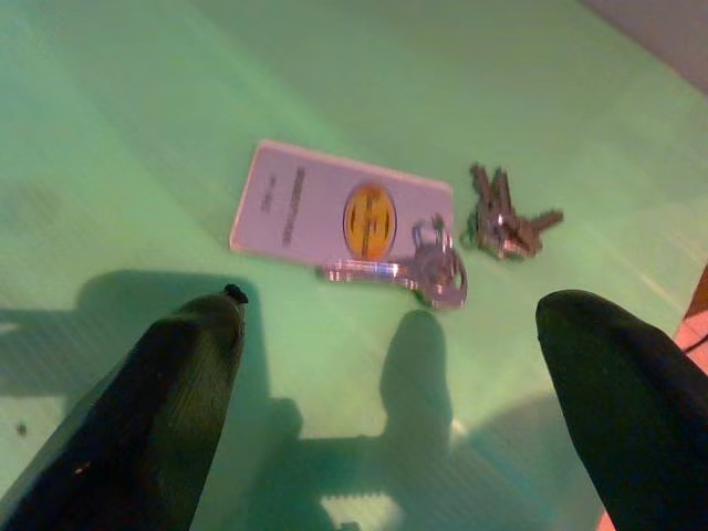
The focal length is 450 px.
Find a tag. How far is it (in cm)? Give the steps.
Pixel: (313, 207)
Edges: (244, 193), (412, 233)
Size in the image = √((412 - 244)² + (233 - 193)²) = 173 px
Real size ≈ 7.1 cm
Distance from the camera = focal length × real size / size in the image = 450 × 7.1 / 173 = 18.5 cm
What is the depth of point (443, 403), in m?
0.161
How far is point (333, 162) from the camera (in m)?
0.198
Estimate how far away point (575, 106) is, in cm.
28.7
